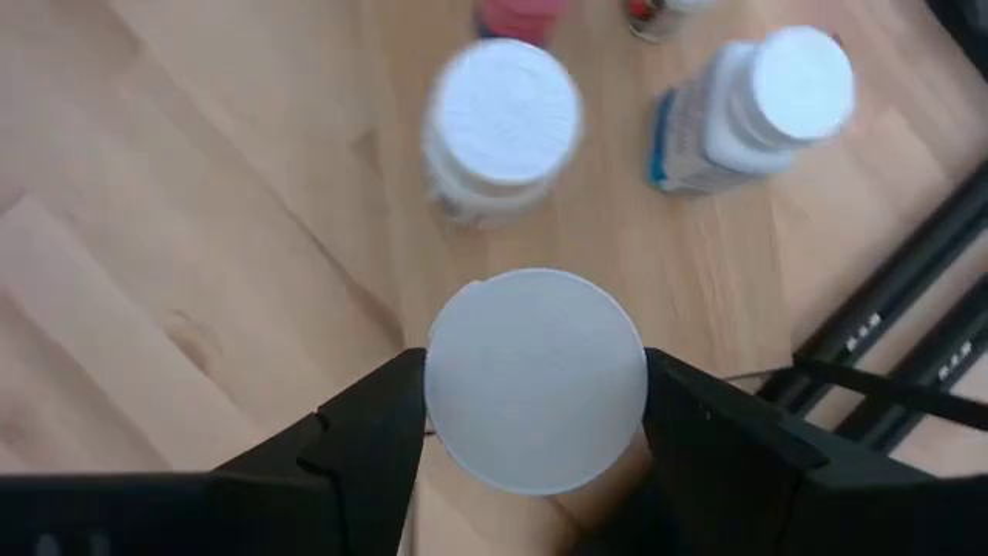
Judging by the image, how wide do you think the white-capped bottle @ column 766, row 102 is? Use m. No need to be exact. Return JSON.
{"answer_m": 0.05}
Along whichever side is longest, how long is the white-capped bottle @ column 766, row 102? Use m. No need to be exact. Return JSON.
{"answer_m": 0.08}
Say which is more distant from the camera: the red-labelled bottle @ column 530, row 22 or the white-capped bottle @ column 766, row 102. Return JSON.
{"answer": "red-labelled bottle"}
